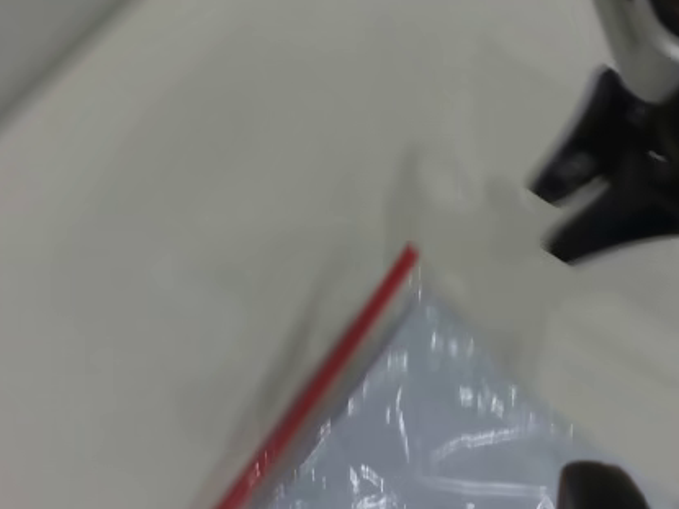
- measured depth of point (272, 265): 55.9 centimetres
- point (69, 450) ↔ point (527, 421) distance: 25.1 centimetres
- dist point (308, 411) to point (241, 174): 14.9 centimetres
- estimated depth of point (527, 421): 56.3 centimetres
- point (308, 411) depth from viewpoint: 52.0 centimetres
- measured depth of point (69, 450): 46.8 centimetres
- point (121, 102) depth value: 58.3 centimetres
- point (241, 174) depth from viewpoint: 58.4 centimetres
